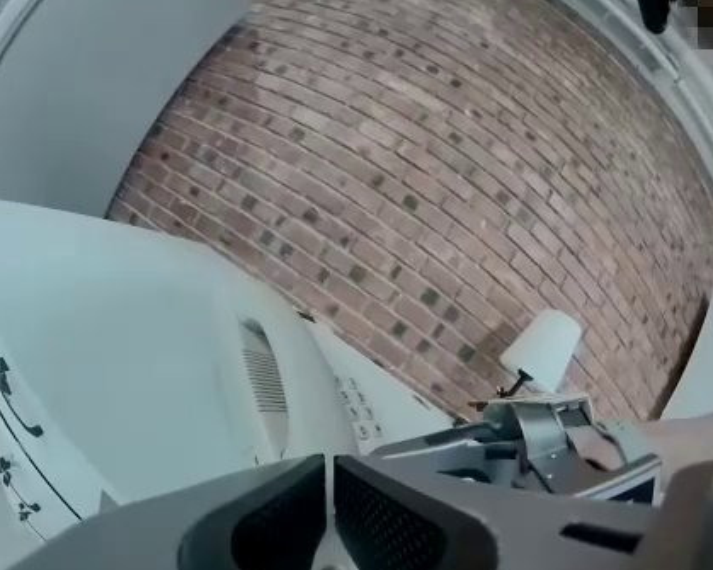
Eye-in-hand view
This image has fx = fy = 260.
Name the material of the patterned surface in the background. Reddish-brown brick.
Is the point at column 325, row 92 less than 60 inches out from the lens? yes
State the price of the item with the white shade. Can't tell from the photo.
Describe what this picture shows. A wide-angle view from above a gripper shows a reddish brick surface, a large pale rounded object with a slotted vent, and a small white lampshade-like object near some metallic equipment.
